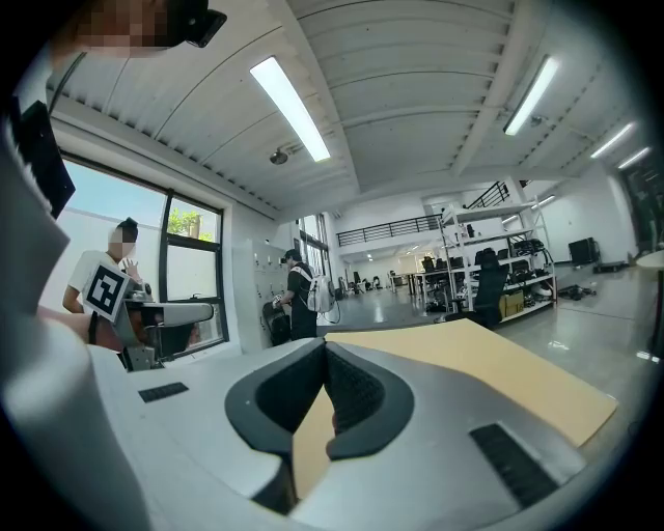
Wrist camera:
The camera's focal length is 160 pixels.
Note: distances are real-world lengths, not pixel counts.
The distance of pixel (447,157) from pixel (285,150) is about 2526 millimeters.
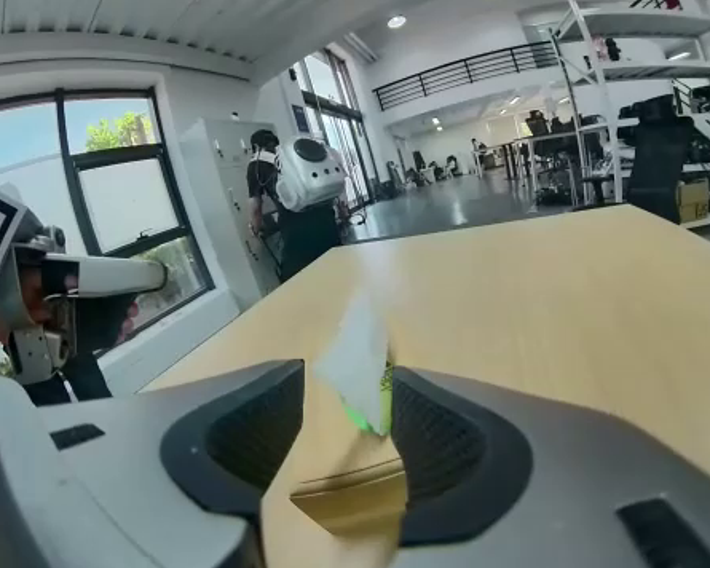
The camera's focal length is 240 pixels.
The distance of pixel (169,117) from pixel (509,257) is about 2660 millimeters.
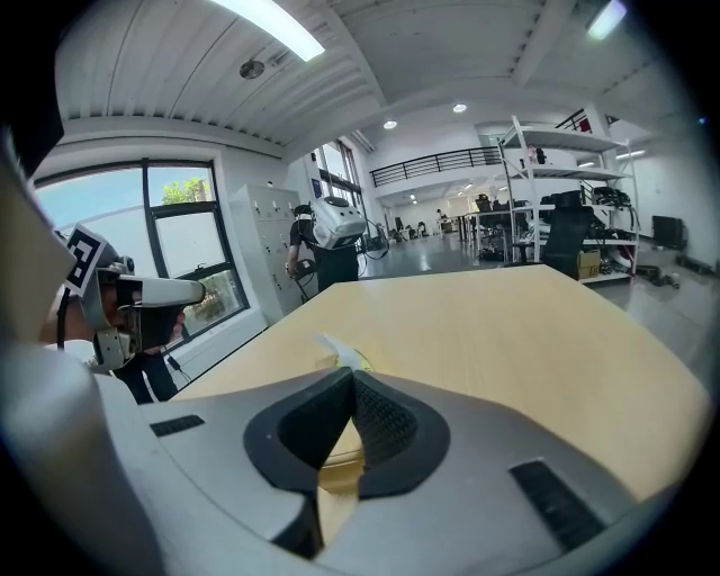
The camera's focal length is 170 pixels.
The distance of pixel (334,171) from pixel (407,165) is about 2110 millimeters.
